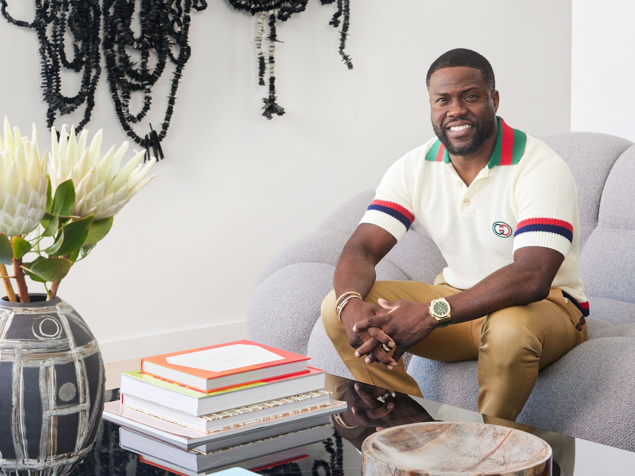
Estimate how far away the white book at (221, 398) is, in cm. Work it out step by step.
Edges: (121, 392), (322, 387)
Physical span: about 28.2 cm
Apparent span = sqrt((322 - 121)^2 + (392 - 387)^2) = 201 px
Focal length: about 980 px
Depth = focal length * physical span / apparent span = 980 * 28.2 / 201 = 137.5 cm
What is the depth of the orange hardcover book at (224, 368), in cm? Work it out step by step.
Edges: (142, 370), (307, 357)
Physical span: about 23.8 cm
Apparent span = sqrt((307 - 142)^2 + (370 - 357)^2) = 166 px
Depth = focal length * physical span / apparent span = 980 * 23.8 / 166 = 140.5 cm
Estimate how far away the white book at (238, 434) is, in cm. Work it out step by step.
Edges: (106, 419), (329, 420)
Physical span: about 31.1 cm
Apparent span = sqrt((329 - 106)^2 + (420 - 419)^2) = 223 px
Depth = focal length * physical span / apparent span = 980 * 31.1 / 223 = 136.7 cm
